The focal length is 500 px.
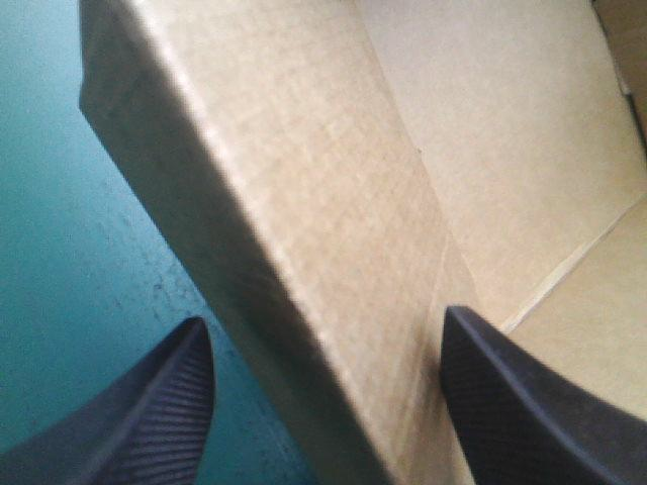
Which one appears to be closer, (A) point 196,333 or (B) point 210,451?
(A) point 196,333

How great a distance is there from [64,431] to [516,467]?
2.72 inches

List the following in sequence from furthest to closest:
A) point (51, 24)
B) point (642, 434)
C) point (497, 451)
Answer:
point (51, 24) → point (497, 451) → point (642, 434)

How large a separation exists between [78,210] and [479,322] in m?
0.323

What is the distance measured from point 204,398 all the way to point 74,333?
26.4cm

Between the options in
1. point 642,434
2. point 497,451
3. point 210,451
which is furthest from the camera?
point 210,451

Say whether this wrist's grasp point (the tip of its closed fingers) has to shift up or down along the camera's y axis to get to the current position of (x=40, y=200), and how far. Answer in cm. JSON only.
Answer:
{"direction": "up", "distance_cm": 4.3}

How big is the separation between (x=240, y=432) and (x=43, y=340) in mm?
142

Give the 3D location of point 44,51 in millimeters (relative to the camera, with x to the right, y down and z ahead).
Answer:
(-208, -127, 384)

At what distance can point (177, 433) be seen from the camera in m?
0.095

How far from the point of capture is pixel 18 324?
331 millimetres

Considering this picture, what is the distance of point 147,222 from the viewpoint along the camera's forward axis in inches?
14.16

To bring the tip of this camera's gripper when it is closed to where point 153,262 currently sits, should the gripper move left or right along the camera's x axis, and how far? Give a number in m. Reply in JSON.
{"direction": "left", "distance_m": 0.118}

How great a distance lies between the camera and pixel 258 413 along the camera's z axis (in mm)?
336

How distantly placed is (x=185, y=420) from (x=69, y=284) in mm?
282

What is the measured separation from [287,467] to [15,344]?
7.65 inches

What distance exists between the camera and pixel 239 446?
329 millimetres

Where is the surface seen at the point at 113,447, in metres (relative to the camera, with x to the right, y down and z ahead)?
(-0.028, 0.032, 0.069)

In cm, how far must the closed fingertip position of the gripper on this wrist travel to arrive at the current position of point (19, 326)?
29.2

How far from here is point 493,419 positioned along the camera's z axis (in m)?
0.089

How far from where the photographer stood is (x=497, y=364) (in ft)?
0.290

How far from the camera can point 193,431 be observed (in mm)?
103

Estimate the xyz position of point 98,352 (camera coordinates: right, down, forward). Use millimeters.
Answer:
(-146, 89, 333)

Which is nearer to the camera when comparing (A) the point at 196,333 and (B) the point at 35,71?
(A) the point at 196,333

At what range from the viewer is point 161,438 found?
8.7cm

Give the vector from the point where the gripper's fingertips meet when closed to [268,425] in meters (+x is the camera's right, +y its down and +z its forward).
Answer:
(-0.036, 0.107, 0.215)
